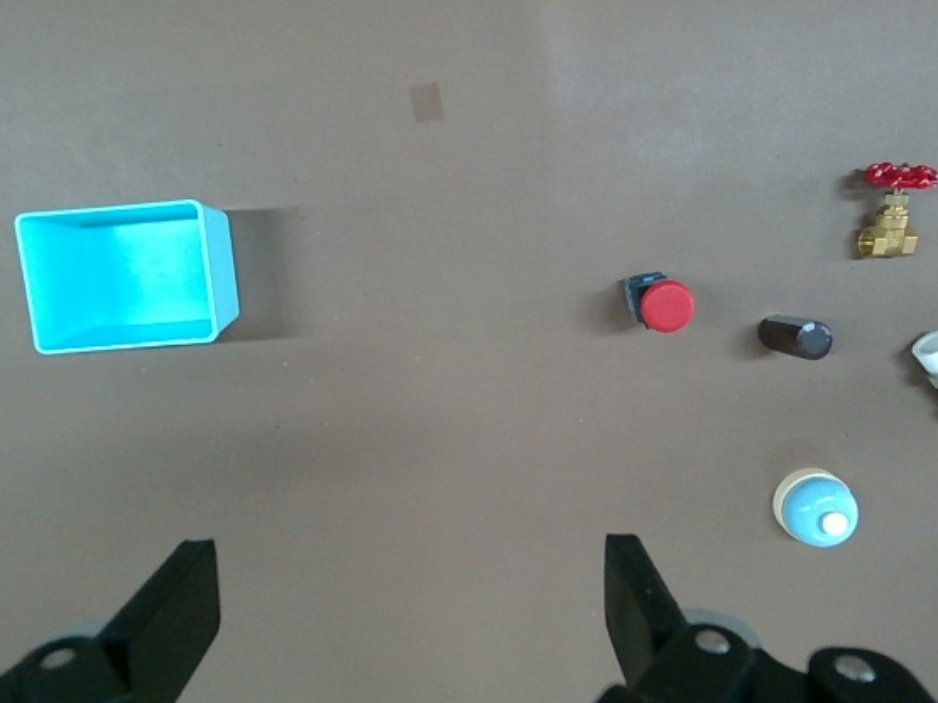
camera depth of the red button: 48 centimeters
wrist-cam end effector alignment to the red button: 16 centimeters right; 3 centimeters up
